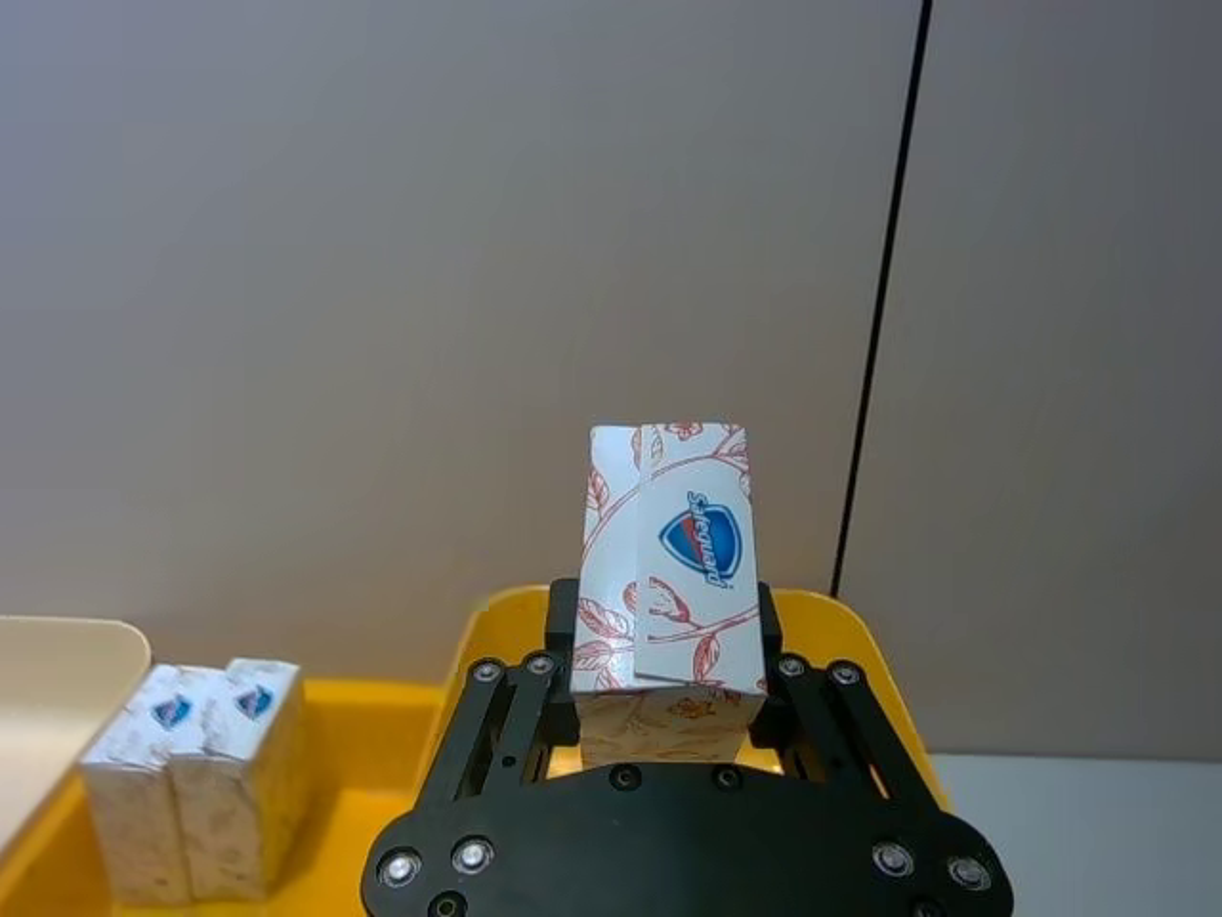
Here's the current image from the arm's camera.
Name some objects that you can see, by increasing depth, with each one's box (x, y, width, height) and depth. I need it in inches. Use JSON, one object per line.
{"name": "yellow plastic bin", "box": [0, 586, 945, 331], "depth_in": 15.9}
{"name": "beige plastic tray", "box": [0, 617, 151, 237], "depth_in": 17.5}

